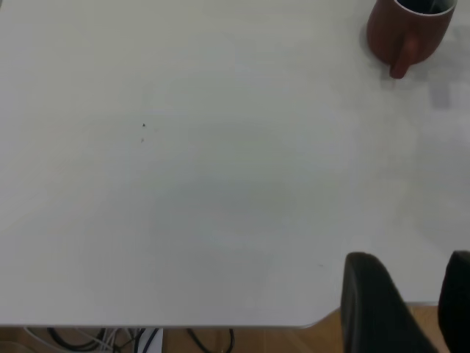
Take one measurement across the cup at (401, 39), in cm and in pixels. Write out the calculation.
Real size ≈ 8.9 cm
Opposite edges: (367, 39), (441, 39)
Size in the image = 441 - 367 = 74 px
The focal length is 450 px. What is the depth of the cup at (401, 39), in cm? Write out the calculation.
Distance from the camera = focal length * real size / size in the image = 450 * 8.9 / 74 = 54.1 cm
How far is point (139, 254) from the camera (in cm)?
46.6
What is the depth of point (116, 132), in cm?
52.7
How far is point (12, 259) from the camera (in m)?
0.462
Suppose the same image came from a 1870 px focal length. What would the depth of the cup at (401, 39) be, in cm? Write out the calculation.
Distance from the camera = focal length * real size / size in the image = 1870 * 8.9 / 74 = 224.9 cm
